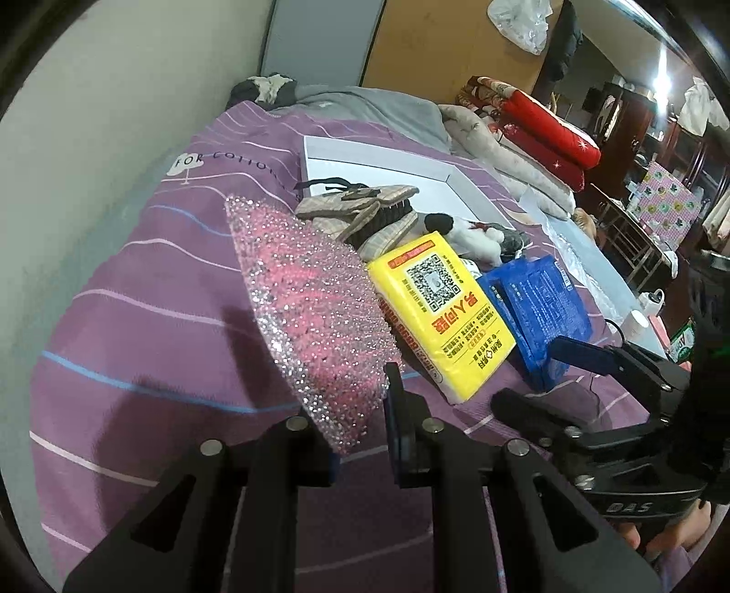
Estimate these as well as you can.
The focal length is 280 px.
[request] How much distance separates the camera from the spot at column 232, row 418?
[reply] About 10.9cm.
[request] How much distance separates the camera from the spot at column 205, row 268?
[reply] About 15.3cm.
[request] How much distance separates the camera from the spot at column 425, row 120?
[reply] About 79.3cm.
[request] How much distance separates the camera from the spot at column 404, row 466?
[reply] About 7.0cm.
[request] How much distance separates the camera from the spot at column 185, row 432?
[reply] About 9.4cm.
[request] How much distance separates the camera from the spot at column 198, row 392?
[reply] About 10.7cm.
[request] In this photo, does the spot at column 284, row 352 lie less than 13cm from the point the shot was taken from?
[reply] Yep
